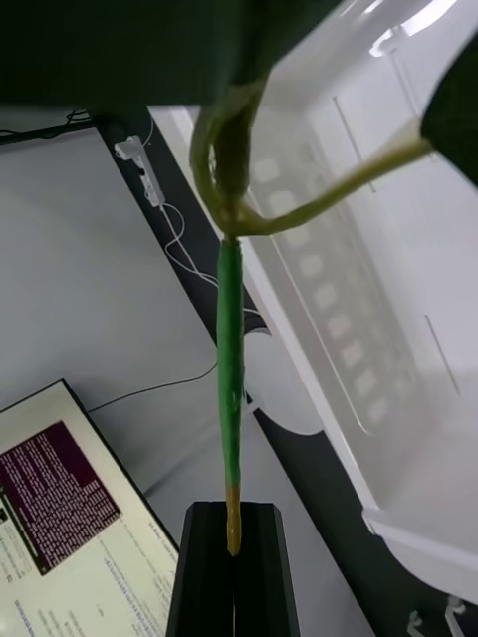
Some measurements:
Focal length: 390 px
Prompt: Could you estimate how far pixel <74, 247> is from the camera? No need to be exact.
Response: 70 in.

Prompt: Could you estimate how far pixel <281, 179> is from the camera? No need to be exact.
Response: 11 in.

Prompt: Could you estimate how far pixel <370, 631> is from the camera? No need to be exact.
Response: 90 in.

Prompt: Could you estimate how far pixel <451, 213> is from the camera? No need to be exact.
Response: 10 in.

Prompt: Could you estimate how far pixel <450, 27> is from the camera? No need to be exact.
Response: 9 in.

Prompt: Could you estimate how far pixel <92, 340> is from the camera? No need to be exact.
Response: 67 in.

